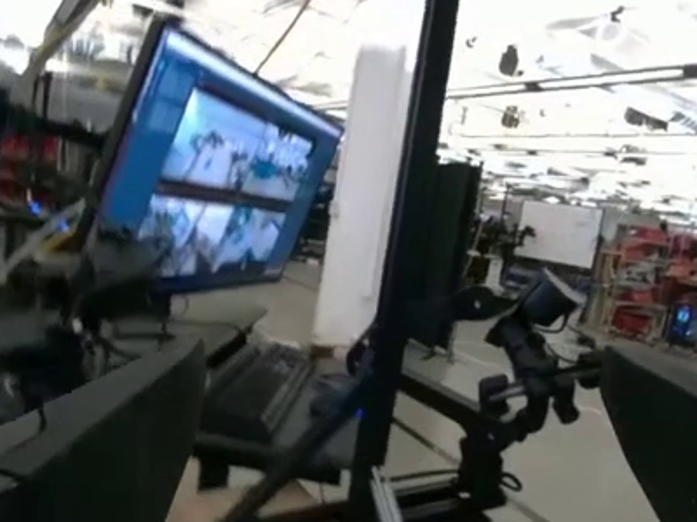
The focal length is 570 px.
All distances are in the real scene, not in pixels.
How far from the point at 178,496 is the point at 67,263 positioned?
397mm

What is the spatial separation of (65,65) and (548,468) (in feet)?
15.351

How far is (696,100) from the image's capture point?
4641mm

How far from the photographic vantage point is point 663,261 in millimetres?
4588

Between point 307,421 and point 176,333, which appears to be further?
point 176,333

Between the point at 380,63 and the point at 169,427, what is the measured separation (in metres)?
3.553

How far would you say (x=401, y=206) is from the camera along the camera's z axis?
0.661 metres

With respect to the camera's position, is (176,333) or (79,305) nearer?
(79,305)

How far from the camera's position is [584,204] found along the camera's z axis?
198.28 inches

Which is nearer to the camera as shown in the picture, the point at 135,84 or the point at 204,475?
the point at 135,84

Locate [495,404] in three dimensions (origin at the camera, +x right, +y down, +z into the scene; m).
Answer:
(0.220, 0.215, 0.839)

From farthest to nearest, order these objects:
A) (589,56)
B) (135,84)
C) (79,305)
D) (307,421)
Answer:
(589,56) → (307,421) → (135,84) → (79,305)

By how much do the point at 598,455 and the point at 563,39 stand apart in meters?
3.254

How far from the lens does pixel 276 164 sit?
114.0cm

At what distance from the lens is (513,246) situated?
192.05 inches

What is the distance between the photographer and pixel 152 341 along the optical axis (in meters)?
0.997

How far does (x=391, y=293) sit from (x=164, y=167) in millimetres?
418

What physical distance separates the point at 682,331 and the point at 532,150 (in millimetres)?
1983

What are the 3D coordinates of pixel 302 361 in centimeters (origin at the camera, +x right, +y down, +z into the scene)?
(-9.7, 21.0, 118.4)

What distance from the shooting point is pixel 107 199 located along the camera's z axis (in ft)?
2.588

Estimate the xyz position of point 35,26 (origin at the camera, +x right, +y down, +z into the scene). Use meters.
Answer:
(-2.652, -1.988, 4.796)

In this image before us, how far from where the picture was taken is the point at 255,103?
0.989 meters

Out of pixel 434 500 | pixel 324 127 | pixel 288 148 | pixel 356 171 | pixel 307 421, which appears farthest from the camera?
pixel 356 171
